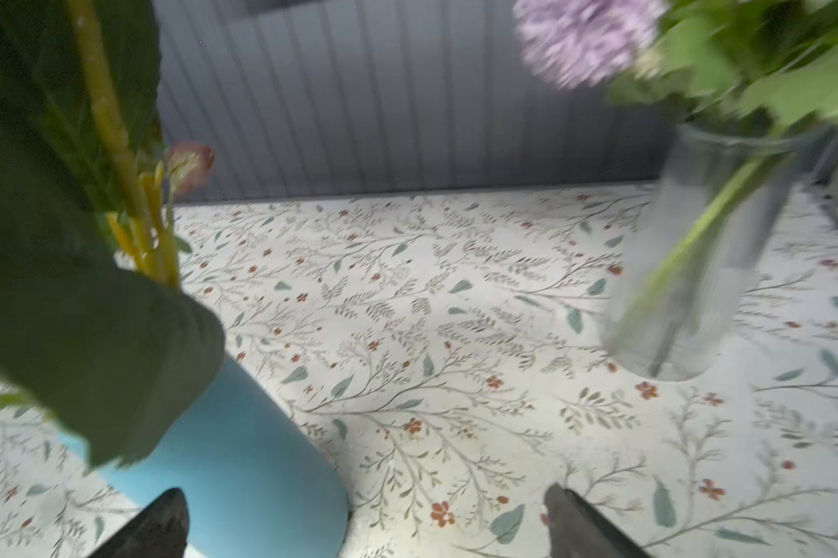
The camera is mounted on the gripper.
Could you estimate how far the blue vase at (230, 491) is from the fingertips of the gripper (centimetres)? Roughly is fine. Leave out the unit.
13
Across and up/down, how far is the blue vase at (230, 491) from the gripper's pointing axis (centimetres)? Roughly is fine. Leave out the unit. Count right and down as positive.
(-7, 8)
